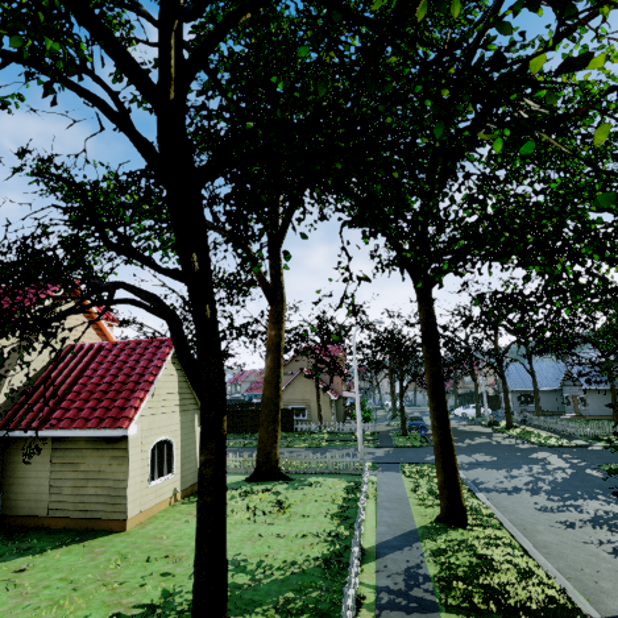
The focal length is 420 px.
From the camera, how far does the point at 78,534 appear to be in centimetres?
1283

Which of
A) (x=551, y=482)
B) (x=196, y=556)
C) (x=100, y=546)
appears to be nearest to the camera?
(x=196, y=556)

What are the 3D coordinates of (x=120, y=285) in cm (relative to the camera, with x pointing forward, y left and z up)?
(782, 365, 44)

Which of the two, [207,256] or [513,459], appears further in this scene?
[513,459]

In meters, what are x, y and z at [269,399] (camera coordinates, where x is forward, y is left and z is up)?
(21.31, 2.12, -4.68)

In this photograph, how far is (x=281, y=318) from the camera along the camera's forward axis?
73.4 feet

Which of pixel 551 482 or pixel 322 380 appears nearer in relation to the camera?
pixel 551 482

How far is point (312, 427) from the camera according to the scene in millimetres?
41622

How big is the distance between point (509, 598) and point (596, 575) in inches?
119

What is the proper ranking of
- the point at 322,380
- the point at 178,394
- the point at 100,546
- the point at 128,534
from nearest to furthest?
the point at 100,546, the point at 128,534, the point at 178,394, the point at 322,380

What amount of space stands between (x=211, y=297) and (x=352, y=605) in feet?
21.4

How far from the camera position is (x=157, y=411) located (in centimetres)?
1563

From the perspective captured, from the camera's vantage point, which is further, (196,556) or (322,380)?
(322,380)

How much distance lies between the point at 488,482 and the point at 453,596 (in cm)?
1238

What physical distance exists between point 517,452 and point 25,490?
2787 centimetres

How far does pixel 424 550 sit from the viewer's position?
466 inches

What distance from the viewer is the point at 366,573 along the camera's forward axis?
33.8 ft

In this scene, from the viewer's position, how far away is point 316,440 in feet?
118

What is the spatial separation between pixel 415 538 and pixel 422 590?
11.1 ft

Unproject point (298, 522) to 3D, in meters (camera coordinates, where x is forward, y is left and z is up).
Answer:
(13.95, 0.42, -7.15)

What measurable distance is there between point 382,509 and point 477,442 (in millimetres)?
21277

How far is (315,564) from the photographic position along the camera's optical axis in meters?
10.6

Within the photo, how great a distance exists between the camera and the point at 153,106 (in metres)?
6.02
